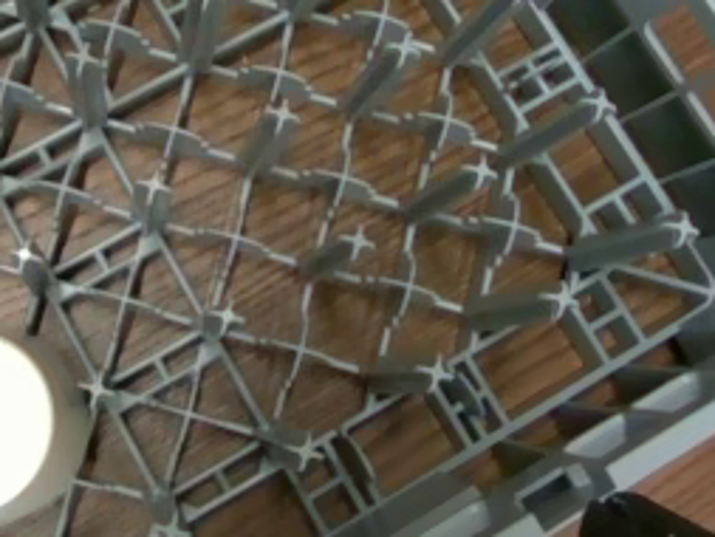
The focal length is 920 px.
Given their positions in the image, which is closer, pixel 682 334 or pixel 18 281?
pixel 18 281

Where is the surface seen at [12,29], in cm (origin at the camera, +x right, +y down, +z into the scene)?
(-15.2, -10.6, 38.2)

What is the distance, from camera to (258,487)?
392 mm

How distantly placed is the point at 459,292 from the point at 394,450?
0.075 meters

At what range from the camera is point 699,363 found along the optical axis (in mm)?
422

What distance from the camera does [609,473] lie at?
0.333m

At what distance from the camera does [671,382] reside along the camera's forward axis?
15.46 inches

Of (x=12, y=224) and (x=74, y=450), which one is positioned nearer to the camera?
(x=74, y=450)

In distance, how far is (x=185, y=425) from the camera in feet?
1.262

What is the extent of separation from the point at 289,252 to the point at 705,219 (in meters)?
0.177

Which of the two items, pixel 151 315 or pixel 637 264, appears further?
pixel 637 264

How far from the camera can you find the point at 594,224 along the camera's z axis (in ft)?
1.440

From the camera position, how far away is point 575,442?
37.6 cm

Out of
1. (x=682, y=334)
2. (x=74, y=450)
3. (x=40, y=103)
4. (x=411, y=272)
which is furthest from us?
(x=682, y=334)

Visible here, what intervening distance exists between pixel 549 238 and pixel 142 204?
0.595 feet

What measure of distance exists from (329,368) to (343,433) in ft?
0.091

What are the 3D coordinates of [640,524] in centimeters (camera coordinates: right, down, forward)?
(2.5, 2.4, 9.5)

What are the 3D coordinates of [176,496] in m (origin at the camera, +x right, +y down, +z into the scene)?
(-0.076, 0.095, 0.382)

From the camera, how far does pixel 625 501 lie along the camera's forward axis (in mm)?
99

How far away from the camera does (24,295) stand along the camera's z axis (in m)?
0.380

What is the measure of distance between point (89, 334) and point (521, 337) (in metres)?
0.189

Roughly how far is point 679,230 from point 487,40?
4.38 inches

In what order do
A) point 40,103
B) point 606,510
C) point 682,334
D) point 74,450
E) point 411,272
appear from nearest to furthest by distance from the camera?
1. point 606,510
2. point 74,450
3. point 40,103
4. point 411,272
5. point 682,334
